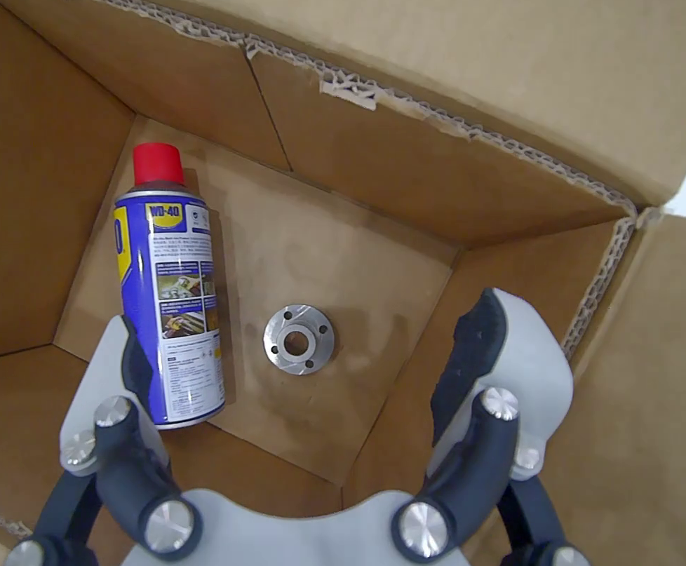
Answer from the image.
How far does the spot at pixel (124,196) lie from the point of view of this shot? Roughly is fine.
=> 8 in.
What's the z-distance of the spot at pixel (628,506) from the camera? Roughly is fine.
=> 4 in.
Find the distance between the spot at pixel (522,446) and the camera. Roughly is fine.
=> 3 in.
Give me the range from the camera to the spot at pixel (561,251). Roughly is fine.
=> 6 in.
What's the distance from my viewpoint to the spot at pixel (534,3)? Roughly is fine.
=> 4 in.
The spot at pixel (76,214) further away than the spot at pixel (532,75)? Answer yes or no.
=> Yes.
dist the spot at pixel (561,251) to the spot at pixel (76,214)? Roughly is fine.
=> 12 in.
